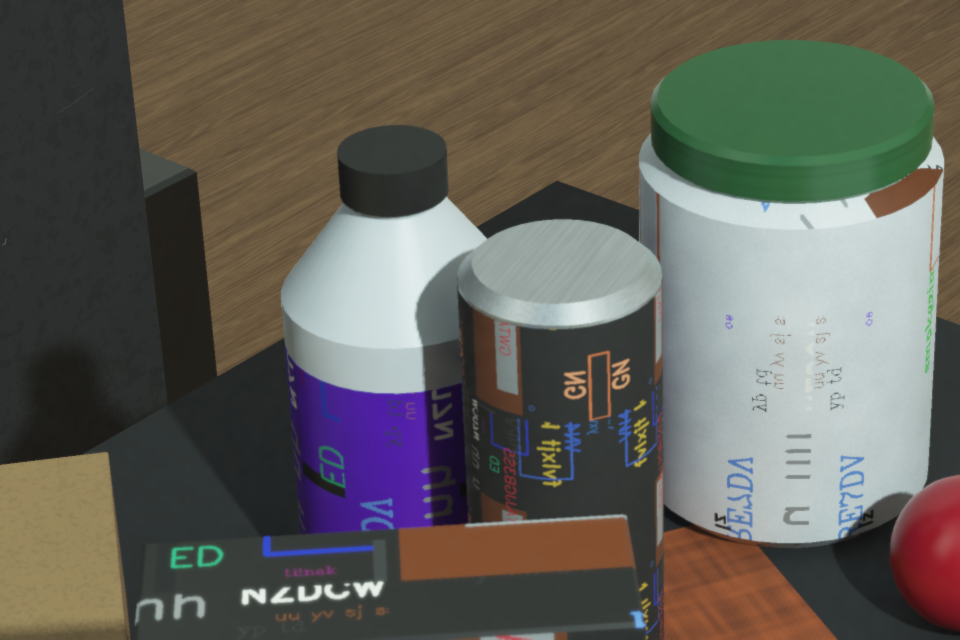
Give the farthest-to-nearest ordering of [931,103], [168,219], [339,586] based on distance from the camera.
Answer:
[168,219], [931,103], [339,586]

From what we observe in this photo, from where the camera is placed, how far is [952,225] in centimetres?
291.2

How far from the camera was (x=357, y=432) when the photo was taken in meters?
0.760

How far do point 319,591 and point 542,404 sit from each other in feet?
0.624

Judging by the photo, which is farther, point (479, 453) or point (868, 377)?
point (868, 377)

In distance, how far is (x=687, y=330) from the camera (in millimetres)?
798

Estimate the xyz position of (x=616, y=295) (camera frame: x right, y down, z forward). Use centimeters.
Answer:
(3.4, -0.6, 69.5)

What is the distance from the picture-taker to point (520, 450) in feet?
2.334

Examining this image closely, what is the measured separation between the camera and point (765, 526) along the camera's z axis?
32.19 inches

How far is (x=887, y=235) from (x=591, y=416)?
122 mm

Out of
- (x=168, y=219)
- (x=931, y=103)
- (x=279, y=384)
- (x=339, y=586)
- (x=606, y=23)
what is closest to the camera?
(x=339, y=586)

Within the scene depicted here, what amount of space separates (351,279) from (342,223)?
17 mm

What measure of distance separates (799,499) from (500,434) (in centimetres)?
13.5

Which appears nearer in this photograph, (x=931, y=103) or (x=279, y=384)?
(x=931, y=103)

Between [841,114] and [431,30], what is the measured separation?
2.636 metres

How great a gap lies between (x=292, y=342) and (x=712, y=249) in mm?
121

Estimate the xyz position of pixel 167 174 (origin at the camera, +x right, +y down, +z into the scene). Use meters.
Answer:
(-0.243, -0.113, 2.141)

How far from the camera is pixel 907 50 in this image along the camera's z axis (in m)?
3.293

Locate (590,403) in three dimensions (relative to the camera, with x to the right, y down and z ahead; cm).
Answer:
(2.8, 2.1, 70.2)

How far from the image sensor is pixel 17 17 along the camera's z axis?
115.2 cm

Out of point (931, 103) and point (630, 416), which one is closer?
point (630, 416)

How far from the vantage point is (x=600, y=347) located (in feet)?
2.280

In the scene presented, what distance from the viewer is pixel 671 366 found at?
81.1 centimetres
